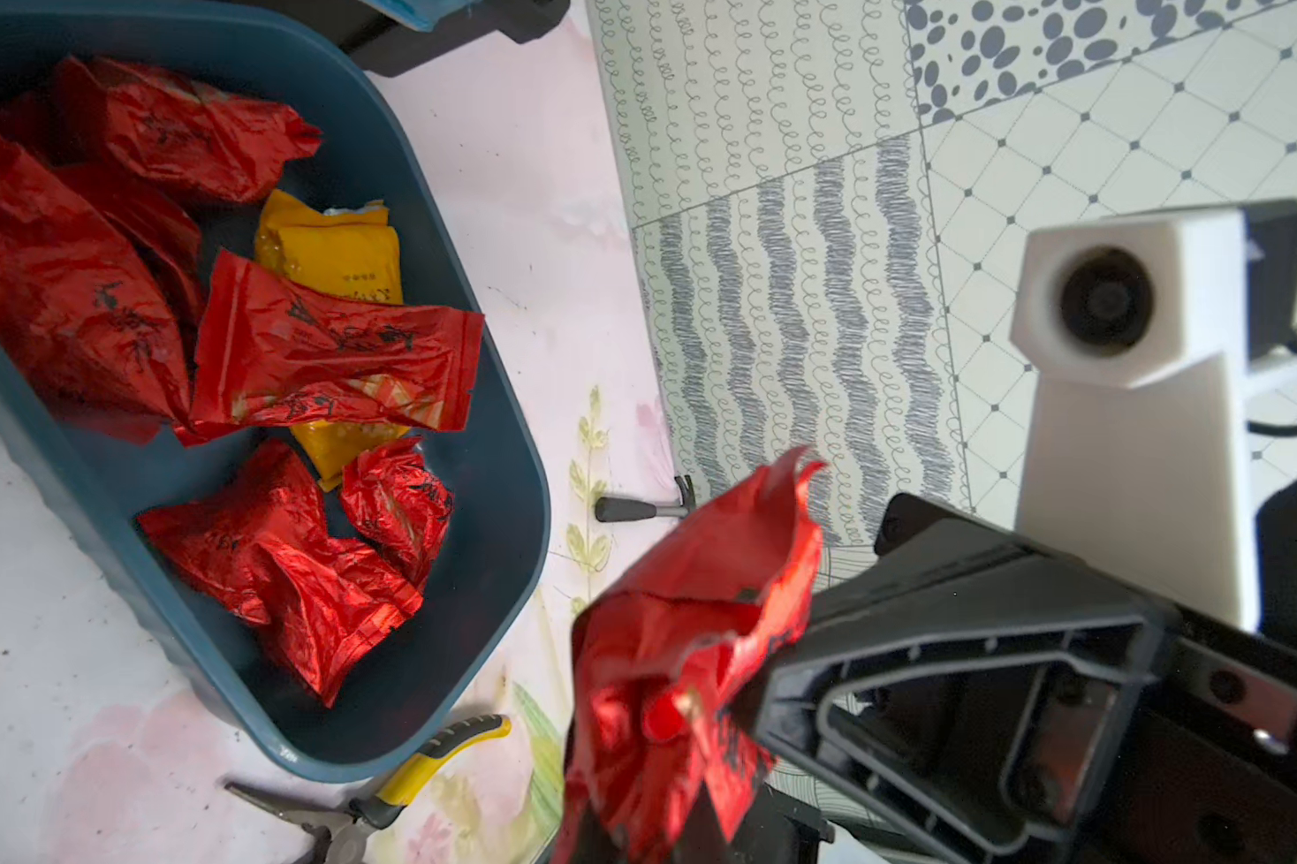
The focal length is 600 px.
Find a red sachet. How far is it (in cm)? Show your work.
Location: (312, 587)
Edges: (219, 492), (362, 656)
Size in the image = sqrt((362 - 219)**2 + (656 - 492)**2) = 218 px
Actual size ~ 8.3 cm
Depth = focal length * actual size / size in the image = 600 * 8.3 / 218 = 22.8 cm
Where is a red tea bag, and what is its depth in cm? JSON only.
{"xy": [206, 141], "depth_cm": 20.4}
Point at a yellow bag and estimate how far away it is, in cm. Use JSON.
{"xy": [329, 252], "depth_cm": 24.0}
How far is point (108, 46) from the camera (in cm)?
17.9
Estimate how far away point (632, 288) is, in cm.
56.7
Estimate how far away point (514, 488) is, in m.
0.315
